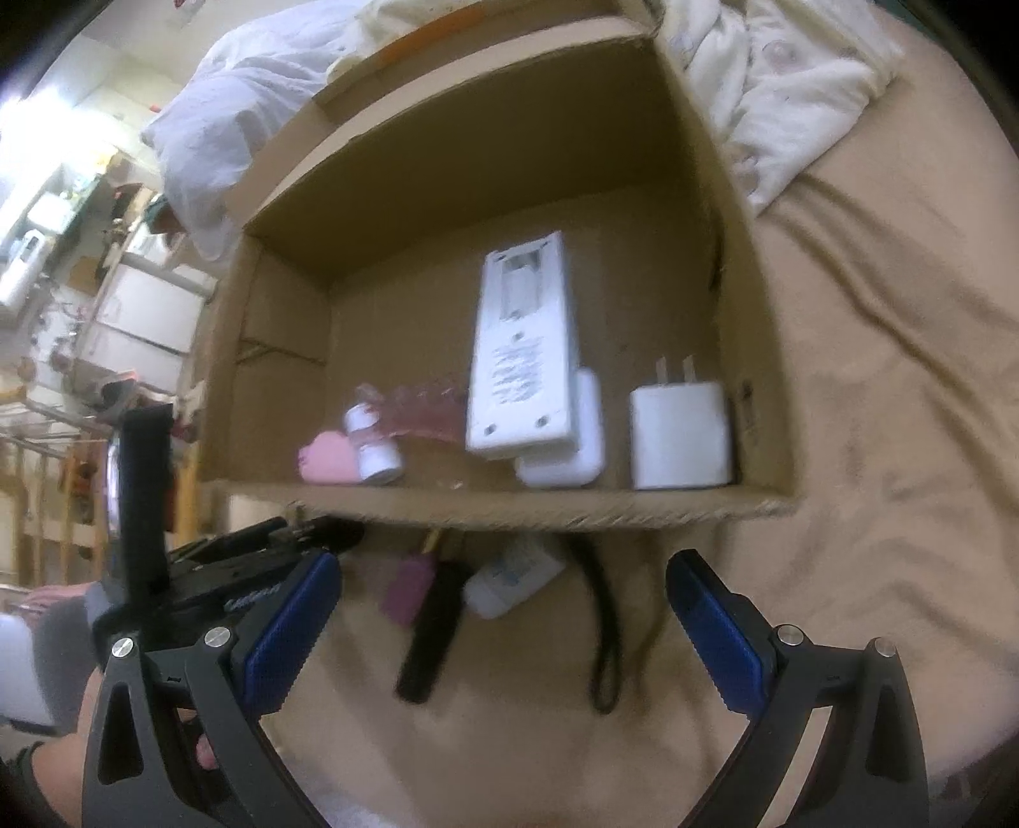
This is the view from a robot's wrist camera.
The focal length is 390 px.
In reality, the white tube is 2.5 cm wide.
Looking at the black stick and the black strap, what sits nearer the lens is the black strap.
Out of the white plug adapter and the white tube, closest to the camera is the white plug adapter.
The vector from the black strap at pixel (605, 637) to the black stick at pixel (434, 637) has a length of 9.1 cm.
